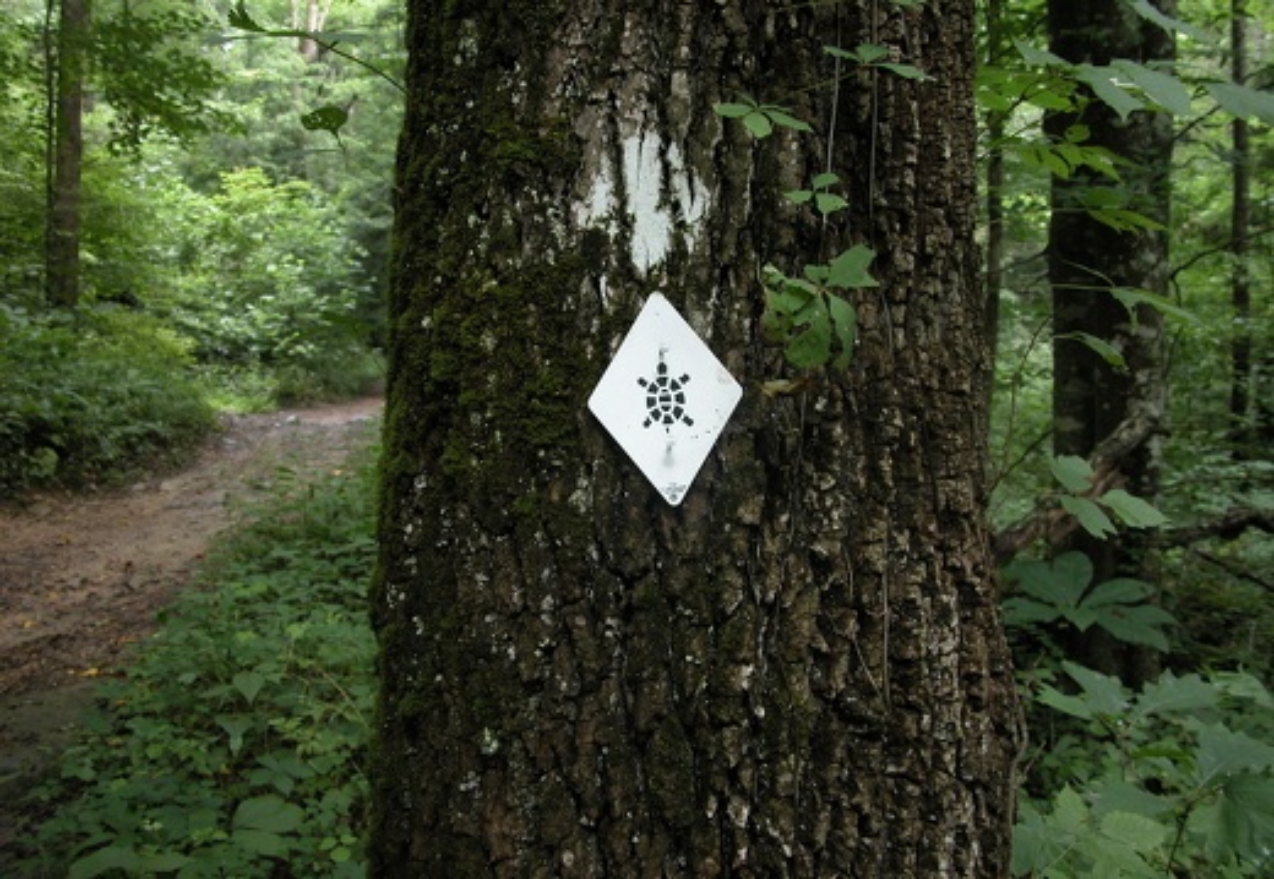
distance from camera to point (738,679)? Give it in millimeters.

831 mm

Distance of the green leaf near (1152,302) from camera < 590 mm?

no

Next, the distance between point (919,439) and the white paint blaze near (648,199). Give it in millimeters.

273 mm

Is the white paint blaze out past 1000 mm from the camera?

no

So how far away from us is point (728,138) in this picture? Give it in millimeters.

829 mm

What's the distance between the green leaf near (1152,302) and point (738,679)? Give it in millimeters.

488 mm

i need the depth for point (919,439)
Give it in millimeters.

875 mm

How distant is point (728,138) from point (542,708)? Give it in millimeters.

431 mm

